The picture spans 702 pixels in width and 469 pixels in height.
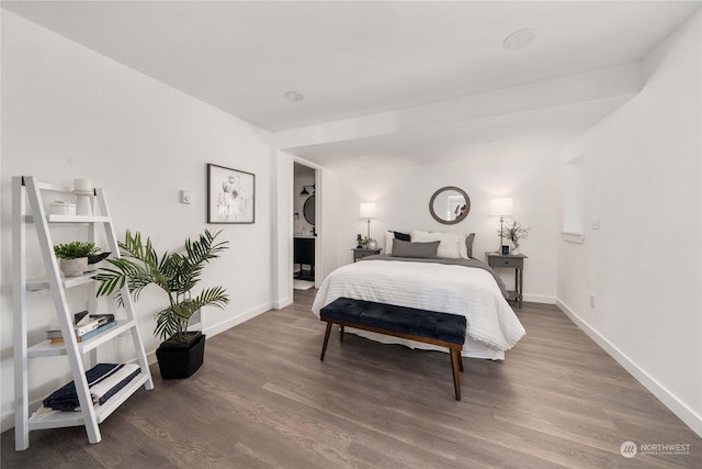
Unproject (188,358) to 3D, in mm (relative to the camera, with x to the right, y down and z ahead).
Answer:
(-1233, 938, 1908)

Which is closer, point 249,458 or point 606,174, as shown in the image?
point 249,458

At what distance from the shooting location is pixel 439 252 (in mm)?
3691

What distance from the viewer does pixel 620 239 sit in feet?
6.95

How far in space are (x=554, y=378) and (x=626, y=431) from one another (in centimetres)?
49

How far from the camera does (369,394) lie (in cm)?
174

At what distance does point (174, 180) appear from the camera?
2303 mm

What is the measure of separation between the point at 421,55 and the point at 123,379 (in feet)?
9.78

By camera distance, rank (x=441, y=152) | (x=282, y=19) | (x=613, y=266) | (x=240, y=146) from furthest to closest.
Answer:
1. (x=441, y=152)
2. (x=240, y=146)
3. (x=613, y=266)
4. (x=282, y=19)

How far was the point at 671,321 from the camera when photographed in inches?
62.7

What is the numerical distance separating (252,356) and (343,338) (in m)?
0.87

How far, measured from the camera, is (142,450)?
132 centimetres

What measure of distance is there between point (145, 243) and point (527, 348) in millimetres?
3520

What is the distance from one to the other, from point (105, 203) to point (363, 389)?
7.21ft

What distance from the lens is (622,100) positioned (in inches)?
80.0

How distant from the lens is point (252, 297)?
3.16 meters

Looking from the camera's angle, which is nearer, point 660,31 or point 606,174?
point 660,31

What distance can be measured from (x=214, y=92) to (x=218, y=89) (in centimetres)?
9

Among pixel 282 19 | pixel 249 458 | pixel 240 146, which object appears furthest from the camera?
pixel 240 146

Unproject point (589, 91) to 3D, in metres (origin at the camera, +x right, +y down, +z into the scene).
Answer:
(1.93, -1.16, 2.04)

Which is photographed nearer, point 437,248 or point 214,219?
point 214,219

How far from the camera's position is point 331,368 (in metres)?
2.05

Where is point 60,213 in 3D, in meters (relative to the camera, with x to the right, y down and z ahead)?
(-1.73, -0.12, 1.50)
